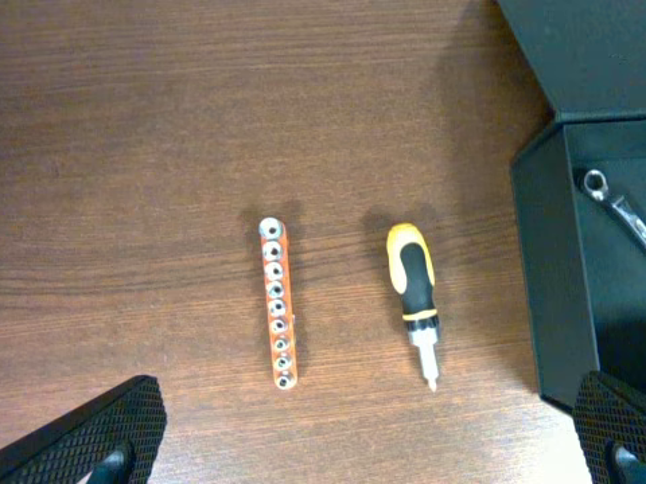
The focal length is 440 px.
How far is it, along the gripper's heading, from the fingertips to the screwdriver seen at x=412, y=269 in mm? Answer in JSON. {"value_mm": 190}
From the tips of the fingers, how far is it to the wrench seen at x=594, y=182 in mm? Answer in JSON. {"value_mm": 312}
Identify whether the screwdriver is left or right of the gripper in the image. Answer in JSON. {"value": "right"}
